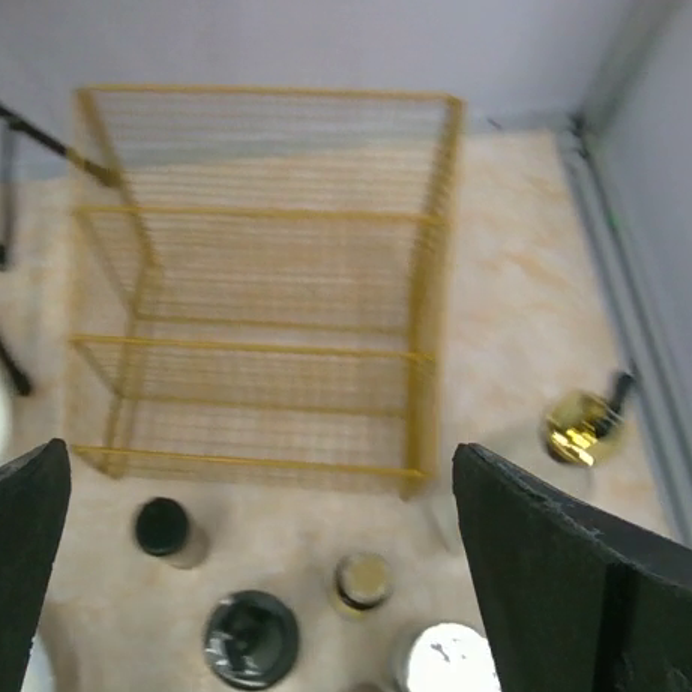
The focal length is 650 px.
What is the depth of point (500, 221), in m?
0.653
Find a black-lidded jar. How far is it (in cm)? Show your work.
Location: (171, 539)
Edge pixels: (148, 553), (190, 518)
Span in pixels = √((190 - 148)² + (553 - 518)²) = 55 px
True span ≈ 3.6 cm
Depth = focal length · true span / span in pixels = 650 · 3.6 / 55 = 42.5 cm
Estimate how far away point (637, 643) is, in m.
0.074
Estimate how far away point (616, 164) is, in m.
0.699
